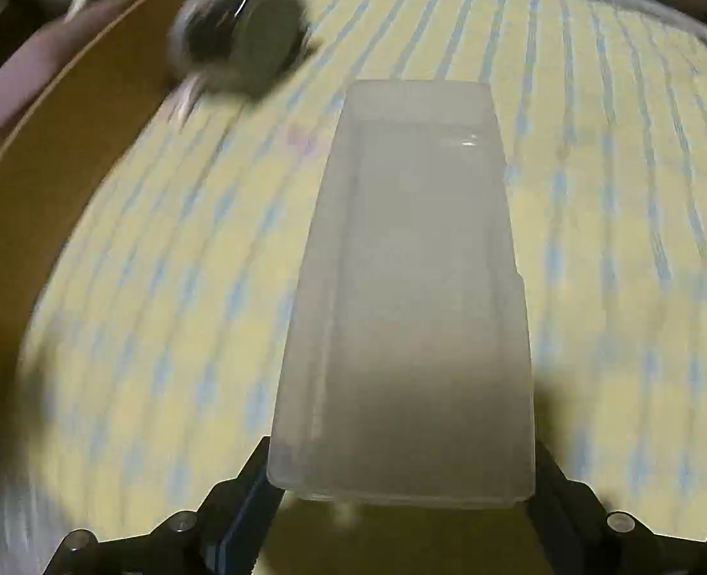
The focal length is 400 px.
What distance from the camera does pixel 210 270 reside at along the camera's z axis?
214 millimetres

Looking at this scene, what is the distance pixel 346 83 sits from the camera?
258 mm

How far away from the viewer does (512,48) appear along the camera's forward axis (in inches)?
9.99

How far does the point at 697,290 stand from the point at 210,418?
0.27m

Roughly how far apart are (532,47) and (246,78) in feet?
0.71

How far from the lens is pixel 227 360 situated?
191 mm

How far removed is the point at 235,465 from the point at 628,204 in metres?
0.25

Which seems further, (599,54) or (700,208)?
(599,54)

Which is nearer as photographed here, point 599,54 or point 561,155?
point 561,155

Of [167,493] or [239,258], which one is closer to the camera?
[167,493]

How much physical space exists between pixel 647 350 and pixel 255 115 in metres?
0.28

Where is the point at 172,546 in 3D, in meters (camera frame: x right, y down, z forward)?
(-0.040, 0.052, 0.065)

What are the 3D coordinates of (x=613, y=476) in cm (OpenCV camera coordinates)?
(11.4, 8.2, 13.4)

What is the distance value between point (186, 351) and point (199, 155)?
5.49 inches

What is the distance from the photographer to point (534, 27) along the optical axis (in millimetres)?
265

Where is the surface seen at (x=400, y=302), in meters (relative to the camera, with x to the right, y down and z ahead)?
(0.013, 0.004, 0.108)

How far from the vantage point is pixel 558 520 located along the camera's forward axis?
7.0cm

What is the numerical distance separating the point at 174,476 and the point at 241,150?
19.9 centimetres

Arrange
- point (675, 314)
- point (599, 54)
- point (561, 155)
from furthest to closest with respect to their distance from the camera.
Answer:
point (599, 54) → point (561, 155) → point (675, 314)

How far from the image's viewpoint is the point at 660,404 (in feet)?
0.46

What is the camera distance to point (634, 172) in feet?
0.63

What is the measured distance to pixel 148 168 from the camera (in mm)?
262

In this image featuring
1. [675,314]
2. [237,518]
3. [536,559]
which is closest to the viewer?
[237,518]
